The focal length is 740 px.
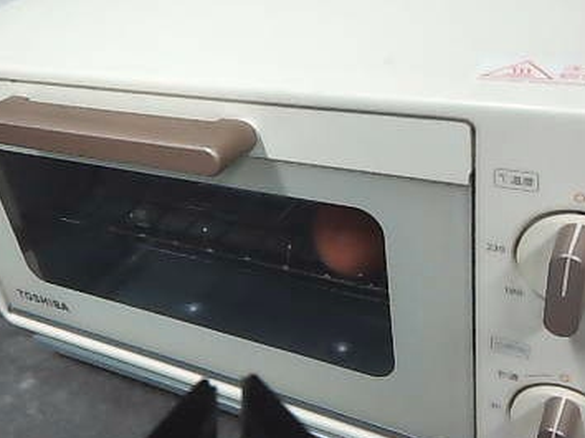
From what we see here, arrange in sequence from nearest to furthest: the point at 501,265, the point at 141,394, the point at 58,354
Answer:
the point at 501,265, the point at 141,394, the point at 58,354

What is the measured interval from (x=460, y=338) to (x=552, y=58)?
10.7 cm

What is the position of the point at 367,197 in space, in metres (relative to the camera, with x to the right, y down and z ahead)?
(0.027, -0.008, 0.273)

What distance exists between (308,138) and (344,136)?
0.014 m

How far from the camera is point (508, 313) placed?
270 millimetres

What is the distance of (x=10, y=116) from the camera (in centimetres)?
31.2

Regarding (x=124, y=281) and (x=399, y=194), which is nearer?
(x=399, y=194)

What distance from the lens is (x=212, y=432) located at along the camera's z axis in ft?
0.344

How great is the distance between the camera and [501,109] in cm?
23.1

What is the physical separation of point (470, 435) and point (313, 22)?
18.5cm

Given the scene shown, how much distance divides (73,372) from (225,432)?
0.375ft

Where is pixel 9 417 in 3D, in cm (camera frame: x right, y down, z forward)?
(-16.6, 11.7, 42.5)

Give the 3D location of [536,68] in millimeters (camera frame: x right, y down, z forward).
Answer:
(78, -48, 248)

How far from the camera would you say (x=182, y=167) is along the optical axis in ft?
0.884

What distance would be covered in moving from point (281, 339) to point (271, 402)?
0.812 feet

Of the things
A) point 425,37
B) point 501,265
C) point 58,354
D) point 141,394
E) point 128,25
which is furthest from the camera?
point 58,354

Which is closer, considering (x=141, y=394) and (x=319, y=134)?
(x=319, y=134)

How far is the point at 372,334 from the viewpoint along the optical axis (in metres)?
0.322

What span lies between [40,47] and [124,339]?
164mm

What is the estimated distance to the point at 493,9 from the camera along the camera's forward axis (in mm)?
300

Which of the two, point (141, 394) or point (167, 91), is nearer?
point (167, 91)

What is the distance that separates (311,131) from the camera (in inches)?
10.50

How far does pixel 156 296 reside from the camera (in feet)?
1.548
